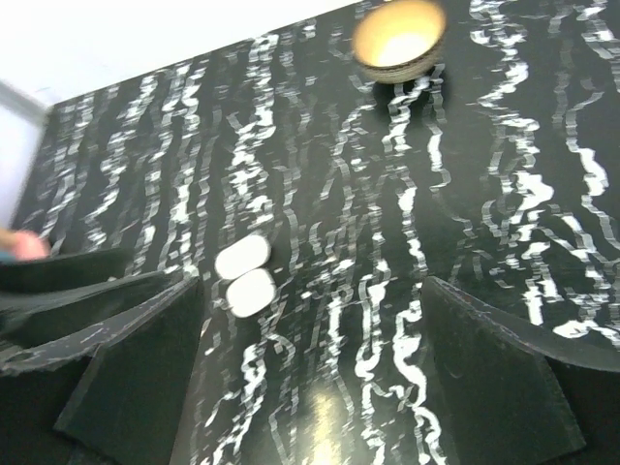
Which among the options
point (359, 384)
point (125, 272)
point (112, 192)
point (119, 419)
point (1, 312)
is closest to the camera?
point (119, 419)

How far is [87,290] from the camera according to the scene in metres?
0.222

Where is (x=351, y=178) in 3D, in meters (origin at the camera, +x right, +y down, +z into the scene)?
(0.045, -0.070, 0.461)

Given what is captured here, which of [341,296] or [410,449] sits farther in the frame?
[341,296]

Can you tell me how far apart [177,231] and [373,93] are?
0.327 m

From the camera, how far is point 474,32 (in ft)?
1.549

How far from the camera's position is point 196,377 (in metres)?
0.442

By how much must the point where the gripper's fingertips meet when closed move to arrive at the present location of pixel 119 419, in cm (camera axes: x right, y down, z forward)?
(-4.3, 2.3, -6.3)

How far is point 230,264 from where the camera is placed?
457 mm

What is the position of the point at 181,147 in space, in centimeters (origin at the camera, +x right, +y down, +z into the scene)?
(-20.8, -14.0, 59.5)

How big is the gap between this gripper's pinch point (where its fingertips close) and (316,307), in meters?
0.276

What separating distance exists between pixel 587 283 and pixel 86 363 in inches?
15.24

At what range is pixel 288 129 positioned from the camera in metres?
0.527

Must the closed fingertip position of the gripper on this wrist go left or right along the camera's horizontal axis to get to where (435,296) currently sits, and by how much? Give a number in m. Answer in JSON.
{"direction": "right", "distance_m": 0.044}

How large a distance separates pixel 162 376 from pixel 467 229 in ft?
1.142

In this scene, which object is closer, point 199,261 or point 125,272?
point 199,261

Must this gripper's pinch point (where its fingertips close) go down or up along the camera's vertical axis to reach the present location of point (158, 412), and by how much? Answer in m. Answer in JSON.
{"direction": "down", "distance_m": 0.030}

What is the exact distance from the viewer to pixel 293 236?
462 millimetres

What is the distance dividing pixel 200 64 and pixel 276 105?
0.209 meters

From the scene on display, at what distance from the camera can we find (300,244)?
0.454m

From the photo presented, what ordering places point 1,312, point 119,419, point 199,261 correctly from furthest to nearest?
point 199,261
point 1,312
point 119,419

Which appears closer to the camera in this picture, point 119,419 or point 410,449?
point 119,419

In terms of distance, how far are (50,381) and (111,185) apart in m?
0.643

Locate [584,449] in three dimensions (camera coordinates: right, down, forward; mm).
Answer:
(45, 35, 62)

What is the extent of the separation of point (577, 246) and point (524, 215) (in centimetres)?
5.3

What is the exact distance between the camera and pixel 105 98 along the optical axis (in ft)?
2.405

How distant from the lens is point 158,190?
0.580m
